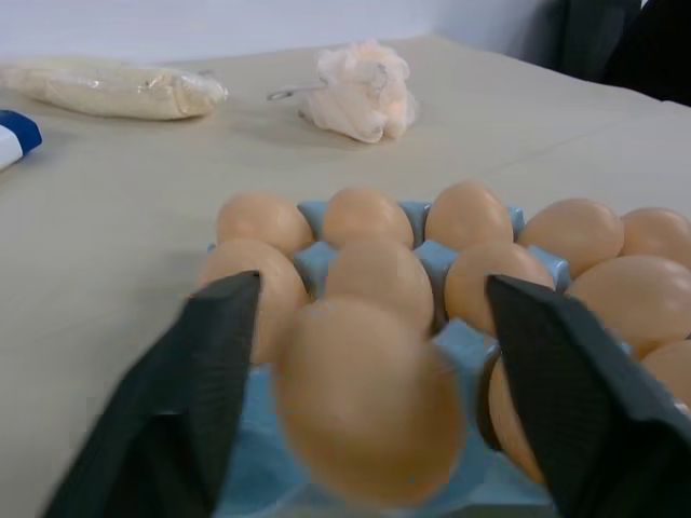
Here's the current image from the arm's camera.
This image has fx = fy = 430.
> The point at [685, 369] and the point at [416, 387]: which is further from the camera?
The point at [685, 369]
> Along the viewing direction, how far away is the point at [360, 82], in cm?
Roughly 34.9cm
> Find out if the point at [133, 122] is farther than 19cm from the camera
Yes
